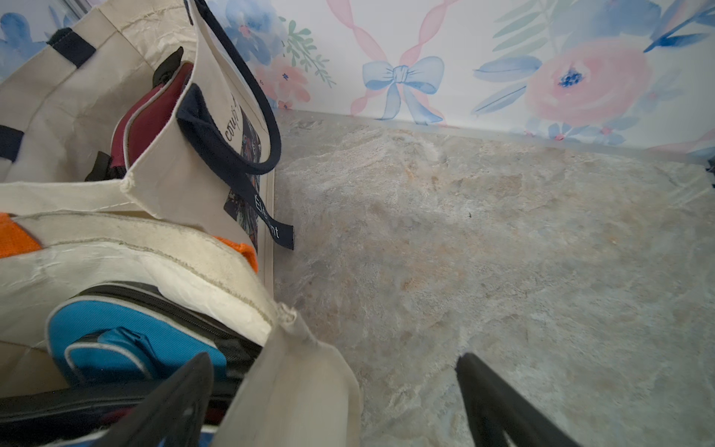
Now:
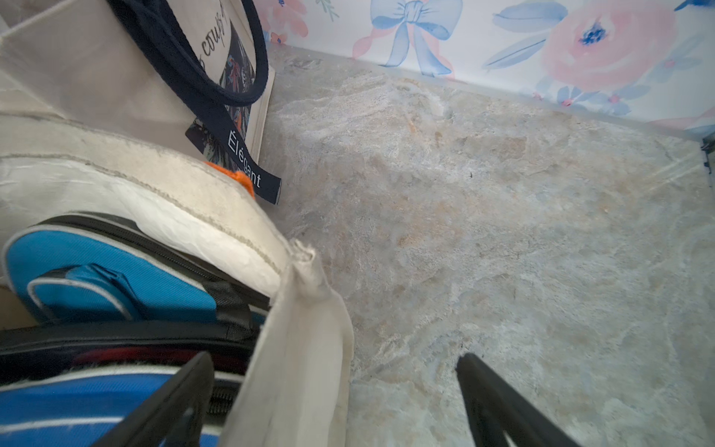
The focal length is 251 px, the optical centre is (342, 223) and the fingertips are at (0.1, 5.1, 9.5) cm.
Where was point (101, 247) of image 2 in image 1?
[128, 312]
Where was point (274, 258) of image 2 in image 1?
[270, 316]
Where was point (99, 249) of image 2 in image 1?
[127, 314]
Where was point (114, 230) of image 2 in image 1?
[140, 296]
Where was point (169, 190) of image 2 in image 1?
[188, 260]
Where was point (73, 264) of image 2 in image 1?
[104, 328]
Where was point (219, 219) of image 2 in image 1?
[227, 283]
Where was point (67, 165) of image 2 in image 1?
[103, 245]
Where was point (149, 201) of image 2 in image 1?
[171, 269]
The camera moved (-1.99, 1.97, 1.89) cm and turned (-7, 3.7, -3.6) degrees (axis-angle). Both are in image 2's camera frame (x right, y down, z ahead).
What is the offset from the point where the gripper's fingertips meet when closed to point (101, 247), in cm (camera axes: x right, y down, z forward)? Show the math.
In image 1: (128, 312)
Lens distortion: small, but non-square pixels can throw off triangulation
Depth ≈ 16.0 cm
Right of the camera = (x − centre x) × depth ÷ focal length = (101 − 342) × 16.0 ÷ 251 = -15.4 cm
Down from the camera = (y − centre y) × depth ÷ focal length = (247 − 223) × 16.0 ÷ 251 = 1.5 cm
From the fingertips = (right, down, depth) − fingertips = (-15.4, 1.5, 16.0) − (0.1, 5.1, 9.5) = (-15.5, -3.6, 6.5) cm
Between the fingers? no
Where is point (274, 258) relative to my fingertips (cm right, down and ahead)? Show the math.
In image 1: (270, 316)
Lens distortion: small, but non-square pixels can throw off triangulation
Depth ≈ 13.8 cm
Right of the camera = (x − centre x) × depth ÷ focal length = (274 − 342) × 13.8 ÷ 251 = -3.7 cm
Down from the camera = (y − centre y) × depth ÷ focal length = (258 − 223) × 13.8 ÷ 251 = 1.9 cm
From the fingertips = (right, down, depth) − fingertips = (-3.7, 1.9, 13.8) − (0.1, 5.1, 9.5) = (-3.8, -3.2, 4.3) cm
Between the fingers? no
